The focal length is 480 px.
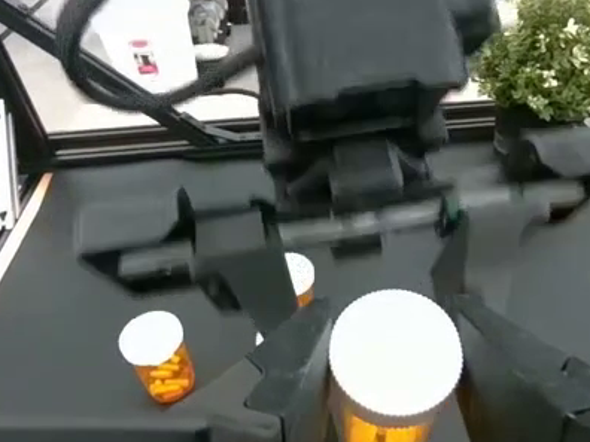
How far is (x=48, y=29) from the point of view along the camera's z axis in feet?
1.831

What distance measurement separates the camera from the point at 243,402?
0.061 metres

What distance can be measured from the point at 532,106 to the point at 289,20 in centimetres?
46.7

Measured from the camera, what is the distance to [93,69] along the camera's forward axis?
1.910 feet

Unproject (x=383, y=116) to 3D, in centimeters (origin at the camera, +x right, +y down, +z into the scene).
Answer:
(2.6, -3.1, 14.0)

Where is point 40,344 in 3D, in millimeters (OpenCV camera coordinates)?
(-228, 112, 454)

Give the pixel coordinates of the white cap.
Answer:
(397, 351)

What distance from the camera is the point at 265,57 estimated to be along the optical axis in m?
0.113

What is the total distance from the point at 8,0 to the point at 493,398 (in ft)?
2.049

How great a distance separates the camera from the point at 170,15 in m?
2.146

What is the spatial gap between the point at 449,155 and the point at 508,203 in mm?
507

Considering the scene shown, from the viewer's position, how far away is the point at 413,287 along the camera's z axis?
465 mm

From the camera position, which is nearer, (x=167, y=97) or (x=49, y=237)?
(x=167, y=97)

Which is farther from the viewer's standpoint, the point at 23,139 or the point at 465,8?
the point at 23,139

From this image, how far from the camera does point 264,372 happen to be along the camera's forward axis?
0.225 feet

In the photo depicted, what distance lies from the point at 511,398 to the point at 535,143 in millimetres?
110

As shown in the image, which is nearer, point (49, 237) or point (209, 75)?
point (209, 75)

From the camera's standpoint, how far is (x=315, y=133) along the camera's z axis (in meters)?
0.146
